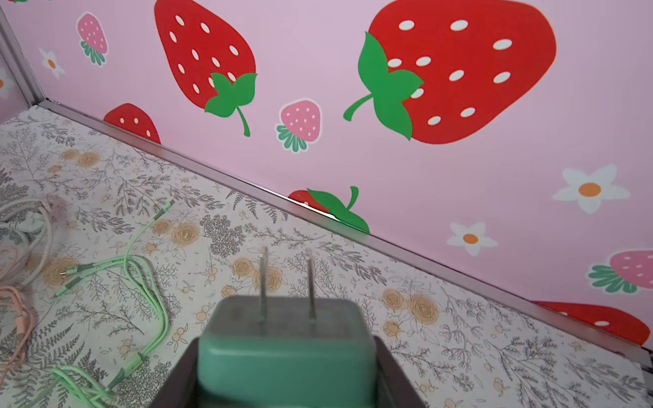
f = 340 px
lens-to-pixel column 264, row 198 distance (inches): 22.7
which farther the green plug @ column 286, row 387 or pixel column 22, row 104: pixel column 22, row 104
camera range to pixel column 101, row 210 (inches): 20.2
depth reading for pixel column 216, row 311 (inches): 3.3
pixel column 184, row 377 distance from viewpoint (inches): 3.1
